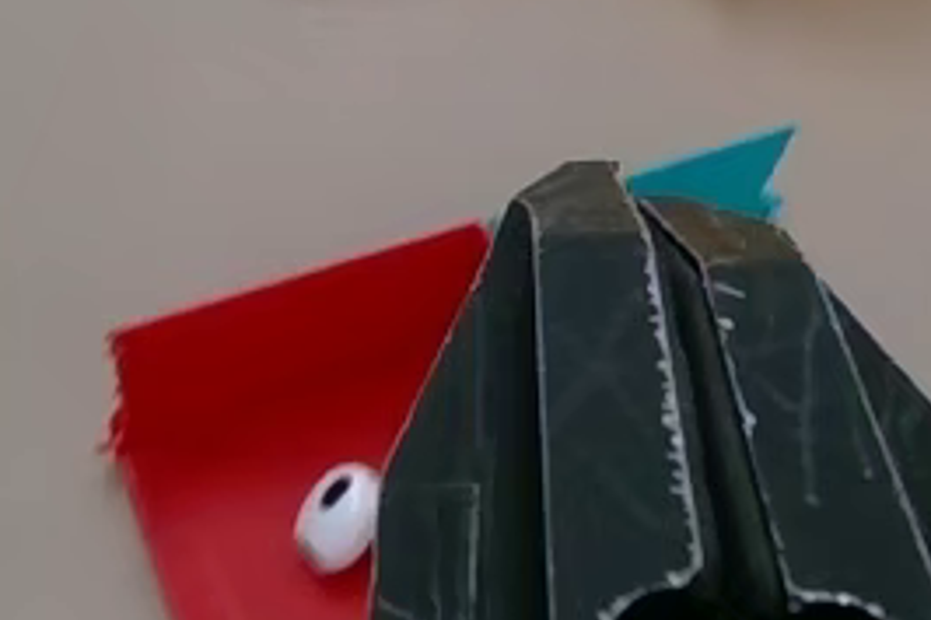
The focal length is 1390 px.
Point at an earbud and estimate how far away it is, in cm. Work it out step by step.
Location: (334, 523)
Endpoints: (329, 573), (343, 462)
Size in the image = sqrt((343 - 329)**2 + (573 - 462)**2) = 112 px
True size ~ 1.9 cm
Distance = focal length * true size / size in the image = 1390 * 1.9 / 112 = 23.6 cm
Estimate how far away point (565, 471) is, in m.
0.062
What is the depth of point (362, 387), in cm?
26.2
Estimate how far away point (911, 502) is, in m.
0.062
